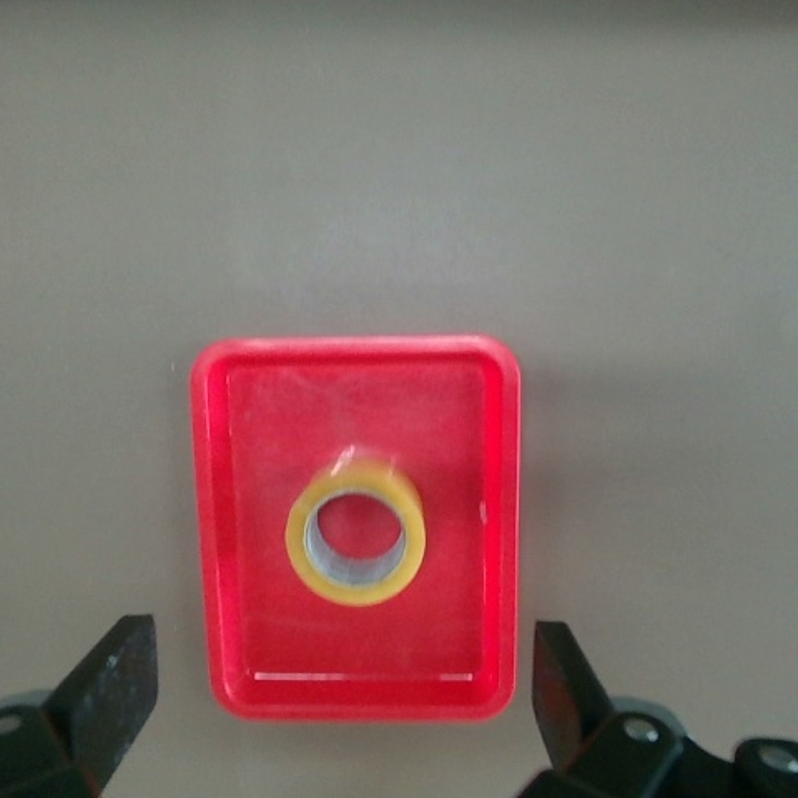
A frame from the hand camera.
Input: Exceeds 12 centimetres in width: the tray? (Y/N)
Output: Y
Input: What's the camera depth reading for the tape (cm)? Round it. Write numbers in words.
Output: fifty-six centimetres
